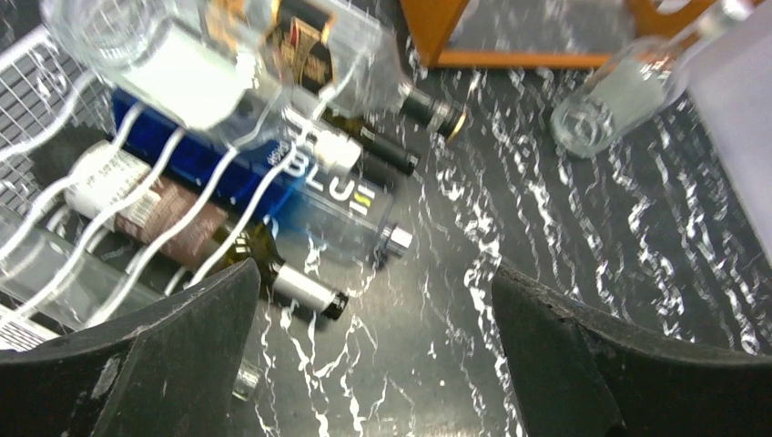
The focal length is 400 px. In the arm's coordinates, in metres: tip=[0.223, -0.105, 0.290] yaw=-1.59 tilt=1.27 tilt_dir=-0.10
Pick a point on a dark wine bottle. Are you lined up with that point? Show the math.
Dark wine bottle: at (164, 214)
Where the gripper would land, going straight down: (301, 338)
Offset right in the picture ~ -0.128 m
Offset up in the picture ~ 0.088 m
Picture right, in the arm's axes = (cos(yaw), sin(yaw)) = (cos(-1.59), sin(-1.59)) = (-0.019, -1.000)
Picture up, in the arm's axes = (-sin(yaw), cos(yaw)) = (1.000, -0.019)
Move = offset right * picture right + offset up * picture up = -0.128 * (-0.019, -1.000) + 0.088 * (1.000, -0.019) = (0.090, 0.126) m
Target = tip + move = (0.223, -0.105) + (0.090, 0.126) = (0.313, 0.021) m
Length of the move = sqrt(0.090**2 + 0.126**2) = 0.155 m
Lined up (within 0.02 m)? 0.155 >= 0.02, so no
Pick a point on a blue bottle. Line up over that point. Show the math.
Blue bottle: at (309, 187)
Where the gripper would land, going straight down: (301, 338)
Offset right in the picture ~ -0.009 m (as if seen from straight overhead; perspective puts the point's pixel right of the landing spot)
Offset up in the picture ~ 0.130 m
Picture right, in the arm's axes = (cos(yaw), sin(yaw)) = (cos(-1.59), sin(-1.59)) = (-0.019, -1.000)
Picture up, in the arm's axes = (-sin(yaw), cos(yaw)) = (1.000, -0.019)
Move = offset right * picture right + offset up * picture up = -0.009 * (-0.019, -1.000) + 0.130 * (1.000, -0.019) = (0.130, 0.007) m
Target = tip + move = (0.223, -0.105) + (0.130, 0.007) = (0.353, -0.098) m
Length of the move = sqrt(0.130**2 + 0.007**2) = 0.130 m
Lined up before moving (within 0.02 m)? 0.130 >= 0.02, so no
